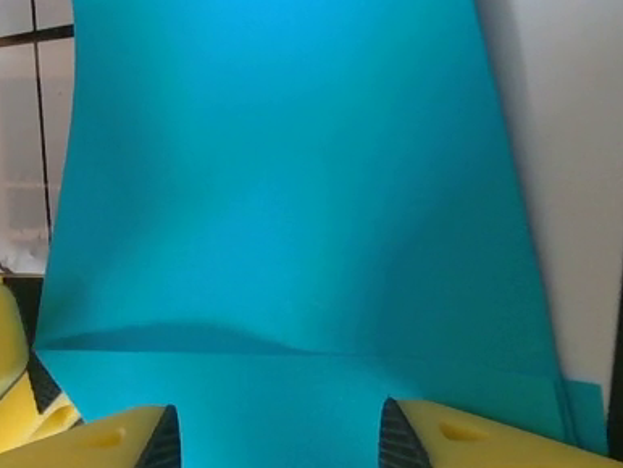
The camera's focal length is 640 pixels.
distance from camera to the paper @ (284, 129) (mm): 110
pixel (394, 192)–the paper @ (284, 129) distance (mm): 26
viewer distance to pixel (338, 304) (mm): 106
